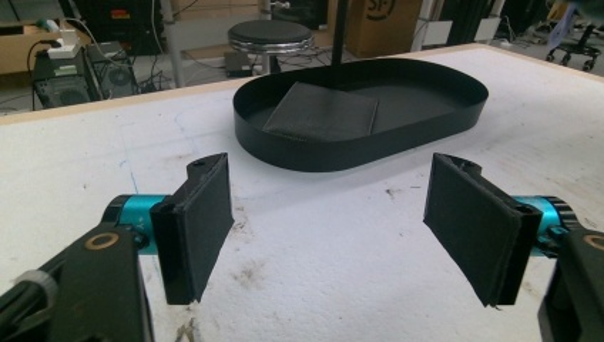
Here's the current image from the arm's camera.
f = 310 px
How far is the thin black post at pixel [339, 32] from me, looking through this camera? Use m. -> Measured from the camera, the thin black post at pixel [339, 32] is 0.362 m away.
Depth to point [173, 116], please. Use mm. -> Looking through the camera, point [173, 116] is about 328 mm away.
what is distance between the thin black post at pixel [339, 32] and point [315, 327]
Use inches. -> In the real scene, the thin black post at pixel [339, 32] and point [315, 327] are separated by 12.6 in, point to point.
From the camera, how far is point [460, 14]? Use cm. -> The z-distance from the camera to point [460, 14] is 134.3 cm.
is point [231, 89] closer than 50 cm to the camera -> Yes
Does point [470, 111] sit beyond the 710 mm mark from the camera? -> No
